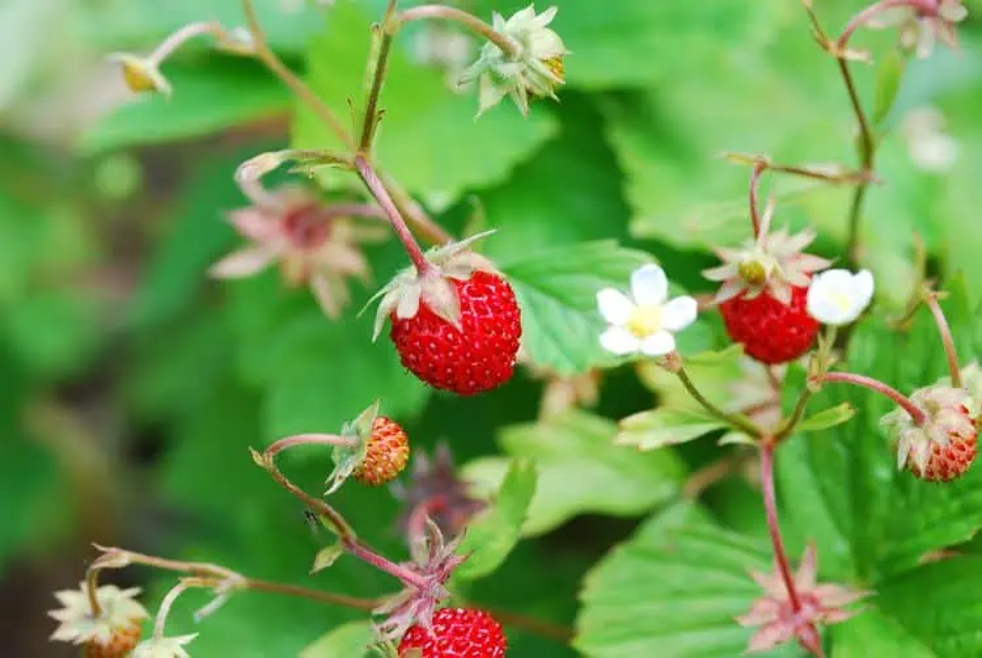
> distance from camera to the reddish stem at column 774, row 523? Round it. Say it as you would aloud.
Eight inches
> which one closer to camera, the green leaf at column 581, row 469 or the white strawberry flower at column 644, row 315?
The white strawberry flower
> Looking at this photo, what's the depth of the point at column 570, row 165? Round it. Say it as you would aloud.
Eleven inches
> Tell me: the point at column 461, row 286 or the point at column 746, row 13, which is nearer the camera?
The point at column 461, row 286
